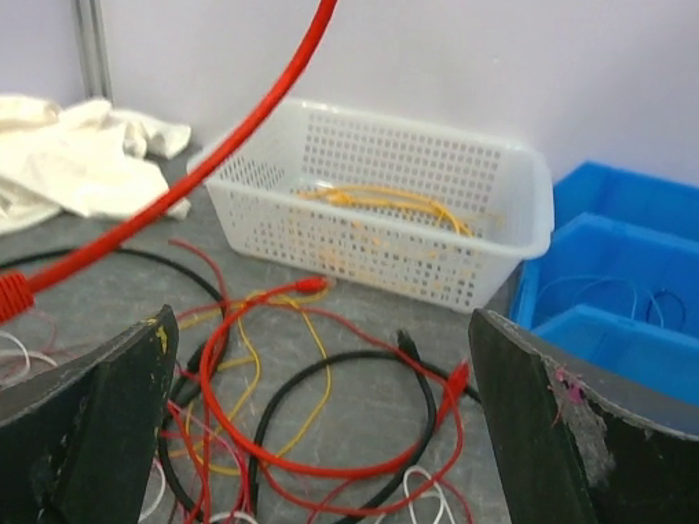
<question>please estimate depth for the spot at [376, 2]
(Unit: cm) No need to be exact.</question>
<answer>64</answer>
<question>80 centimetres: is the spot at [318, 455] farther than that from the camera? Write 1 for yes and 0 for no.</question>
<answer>0</answer>
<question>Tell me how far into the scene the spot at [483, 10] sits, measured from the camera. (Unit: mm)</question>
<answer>597</answer>
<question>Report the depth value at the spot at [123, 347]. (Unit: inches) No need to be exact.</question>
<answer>4</answer>
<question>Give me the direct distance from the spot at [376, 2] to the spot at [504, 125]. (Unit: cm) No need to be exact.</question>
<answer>21</answer>
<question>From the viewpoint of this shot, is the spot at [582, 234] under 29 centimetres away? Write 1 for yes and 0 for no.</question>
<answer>0</answer>
